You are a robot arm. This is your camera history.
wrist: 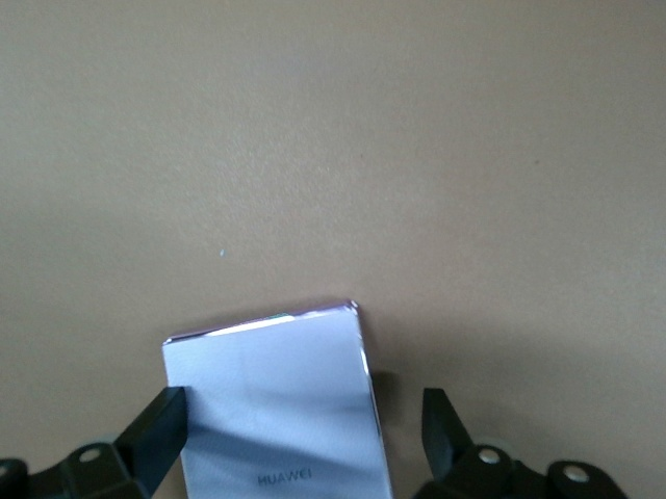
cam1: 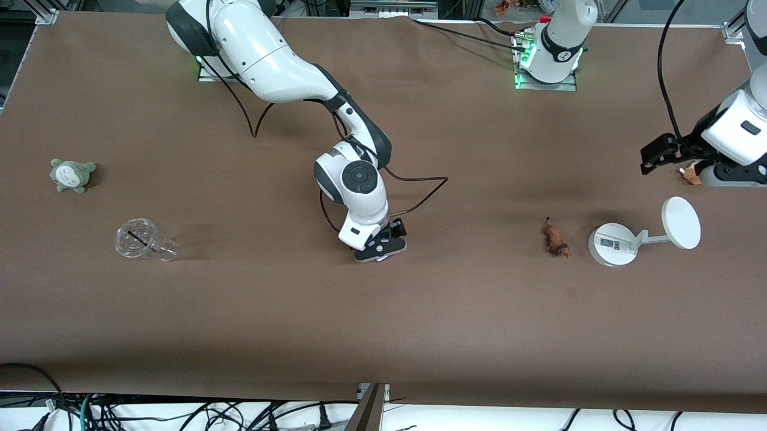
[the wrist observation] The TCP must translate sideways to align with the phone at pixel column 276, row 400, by 1.1 centimetres to the left.
